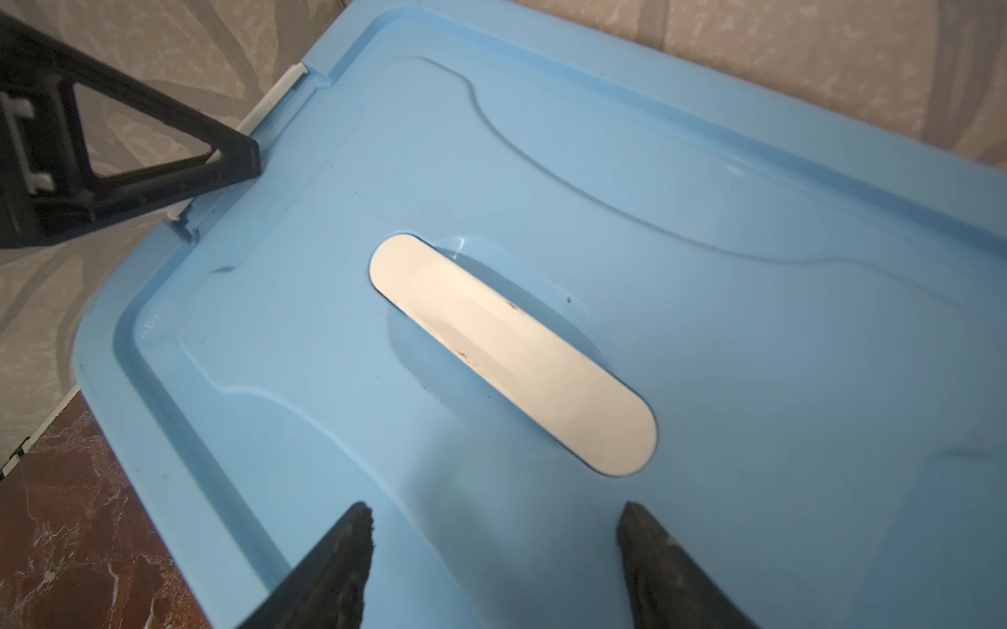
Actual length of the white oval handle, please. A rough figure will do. In real life, the white oval handle is about 0.11 m long.
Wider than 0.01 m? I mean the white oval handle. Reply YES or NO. YES
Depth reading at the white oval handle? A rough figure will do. The white oval handle has a depth from the camera of 0.11 m.
